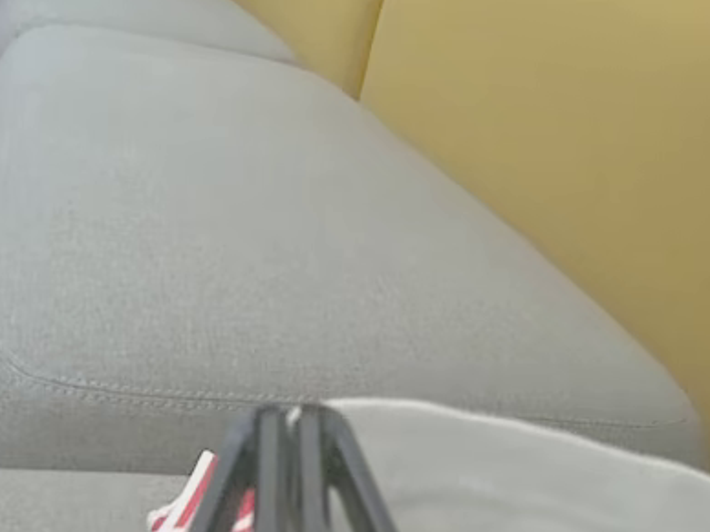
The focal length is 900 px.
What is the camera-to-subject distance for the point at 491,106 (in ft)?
3.819

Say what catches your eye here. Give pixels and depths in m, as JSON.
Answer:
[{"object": "grey sofa seat", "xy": [211, 205], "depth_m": 0.744}]

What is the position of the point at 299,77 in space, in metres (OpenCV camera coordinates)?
(-0.089, -0.293, 1.433)

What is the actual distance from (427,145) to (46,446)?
0.907 m

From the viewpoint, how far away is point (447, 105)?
4.203 feet

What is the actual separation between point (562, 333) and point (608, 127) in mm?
313

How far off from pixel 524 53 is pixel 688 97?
30.3cm

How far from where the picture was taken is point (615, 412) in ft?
2.138

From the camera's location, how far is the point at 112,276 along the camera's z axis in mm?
597

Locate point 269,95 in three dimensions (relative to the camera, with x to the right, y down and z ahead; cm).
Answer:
(-11.4, -22.4, 121.2)

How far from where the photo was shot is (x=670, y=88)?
864 mm

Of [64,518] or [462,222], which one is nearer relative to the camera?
[64,518]

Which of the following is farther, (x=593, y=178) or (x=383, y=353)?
(x=593, y=178)

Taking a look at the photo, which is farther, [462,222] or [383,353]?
[462,222]

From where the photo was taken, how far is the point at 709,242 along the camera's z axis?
2.574 ft

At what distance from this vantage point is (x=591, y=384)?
66.1cm

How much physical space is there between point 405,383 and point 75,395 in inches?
8.31

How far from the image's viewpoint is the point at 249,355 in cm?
56.3
